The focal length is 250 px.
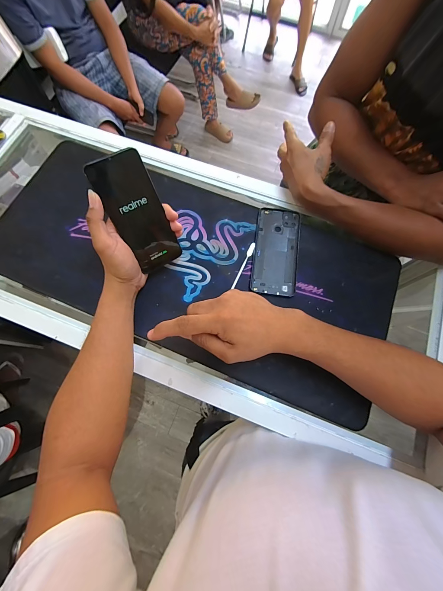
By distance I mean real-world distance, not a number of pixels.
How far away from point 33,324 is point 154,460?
3.755 ft

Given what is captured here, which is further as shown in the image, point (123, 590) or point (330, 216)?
point (330, 216)

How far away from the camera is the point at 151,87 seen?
1.270m

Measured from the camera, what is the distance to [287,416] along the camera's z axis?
0.356 m

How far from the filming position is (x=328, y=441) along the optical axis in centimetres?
34.5

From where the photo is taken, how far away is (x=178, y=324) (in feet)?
0.901

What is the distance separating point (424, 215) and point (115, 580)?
21.10 inches

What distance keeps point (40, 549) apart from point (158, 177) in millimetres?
512

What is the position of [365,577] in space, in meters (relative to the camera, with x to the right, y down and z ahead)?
(0.089, 0.175, 0.153)

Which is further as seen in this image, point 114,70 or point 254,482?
point 114,70

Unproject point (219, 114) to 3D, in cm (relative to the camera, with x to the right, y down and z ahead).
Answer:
(-1.4, -132.6, 181.3)

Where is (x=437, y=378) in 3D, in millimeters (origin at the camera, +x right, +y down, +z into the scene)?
(248, 95, 283)

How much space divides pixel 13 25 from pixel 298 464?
67.58 inches

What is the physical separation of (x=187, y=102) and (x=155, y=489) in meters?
2.465

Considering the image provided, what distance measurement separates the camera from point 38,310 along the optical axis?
400mm

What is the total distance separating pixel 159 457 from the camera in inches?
48.58

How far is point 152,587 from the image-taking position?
174 mm

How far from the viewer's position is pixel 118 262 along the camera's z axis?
0.329 m

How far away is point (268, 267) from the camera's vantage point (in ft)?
1.387

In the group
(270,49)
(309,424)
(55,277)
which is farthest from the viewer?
(270,49)

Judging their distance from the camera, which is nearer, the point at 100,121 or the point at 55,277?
the point at 55,277

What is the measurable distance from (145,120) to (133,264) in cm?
133.0

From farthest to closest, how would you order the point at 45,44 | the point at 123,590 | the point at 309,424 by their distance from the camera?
1. the point at 45,44
2. the point at 309,424
3. the point at 123,590
